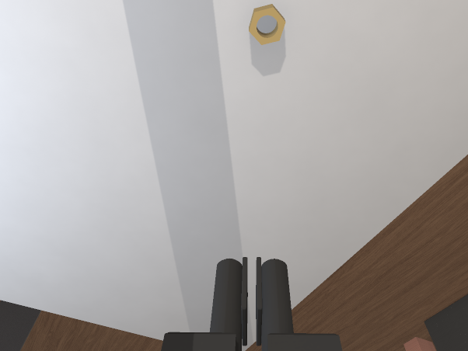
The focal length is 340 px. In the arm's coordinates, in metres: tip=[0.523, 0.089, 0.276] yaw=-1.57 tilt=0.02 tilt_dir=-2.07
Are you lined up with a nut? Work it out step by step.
Nut: at (272, 34)
Spot straight below the gripper: (247, 73)
Offset right in the image ≈ 0.020 m
Offset up in the image ≈ 0.035 m
Image right, in the arm's axes = (cos(yaw), sin(yaw)) = (cos(-1.57), sin(-1.57)) = (0.001, -1.000)
Image up, in the arm's axes = (-sin(yaw), cos(yaw)) = (1.000, 0.001)
Move = offset right · image right + offset up · image up = 0.020 · (0.001, -1.000) + 0.035 · (1.000, 0.001) = (0.035, -0.020) m
Target = tip + move = (0.523, 0.089) + (0.035, -0.020) = (0.558, 0.069) m
Distance to move = √(0.035² + (-0.020)²) = 0.040 m
Lined up (within 0.02 m)? 0.040 ≥ 0.02, so no
